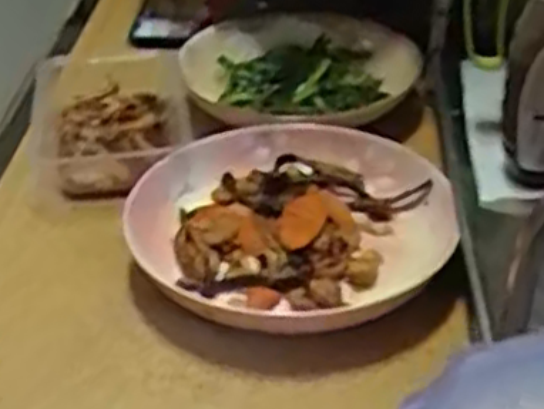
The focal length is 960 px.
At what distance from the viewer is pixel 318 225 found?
1.987ft

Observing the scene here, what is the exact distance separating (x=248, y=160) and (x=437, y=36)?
0.191m

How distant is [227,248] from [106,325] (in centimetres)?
9.0

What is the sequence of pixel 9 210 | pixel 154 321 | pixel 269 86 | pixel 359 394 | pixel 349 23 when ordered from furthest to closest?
pixel 349 23 → pixel 269 86 → pixel 9 210 → pixel 154 321 → pixel 359 394

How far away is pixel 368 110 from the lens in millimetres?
733

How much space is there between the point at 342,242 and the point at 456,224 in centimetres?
7.4

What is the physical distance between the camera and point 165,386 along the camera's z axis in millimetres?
534

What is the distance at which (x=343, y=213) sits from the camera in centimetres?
64.1

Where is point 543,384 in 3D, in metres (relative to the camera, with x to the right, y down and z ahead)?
(0.042, 0.028, 0.148)

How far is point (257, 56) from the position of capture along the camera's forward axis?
81.7cm

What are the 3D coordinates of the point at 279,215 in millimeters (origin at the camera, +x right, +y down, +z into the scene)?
(5, 7, 615)

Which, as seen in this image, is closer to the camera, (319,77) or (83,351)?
(83,351)

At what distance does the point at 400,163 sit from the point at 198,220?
14.5 centimetres

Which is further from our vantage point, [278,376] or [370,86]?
[370,86]

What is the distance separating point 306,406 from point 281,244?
0.116m

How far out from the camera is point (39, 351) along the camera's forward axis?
559 millimetres

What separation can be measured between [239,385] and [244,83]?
0.309 meters

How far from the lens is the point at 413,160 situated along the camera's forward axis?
657mm

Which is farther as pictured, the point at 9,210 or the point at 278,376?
the point at 9,210

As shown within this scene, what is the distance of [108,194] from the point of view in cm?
67.5

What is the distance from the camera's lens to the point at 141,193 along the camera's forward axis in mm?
642

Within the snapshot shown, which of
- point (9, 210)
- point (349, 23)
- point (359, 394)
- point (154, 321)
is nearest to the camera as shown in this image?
point (359, 394)

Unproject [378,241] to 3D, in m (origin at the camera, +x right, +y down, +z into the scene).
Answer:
(0.069, 0.024, 0.620)
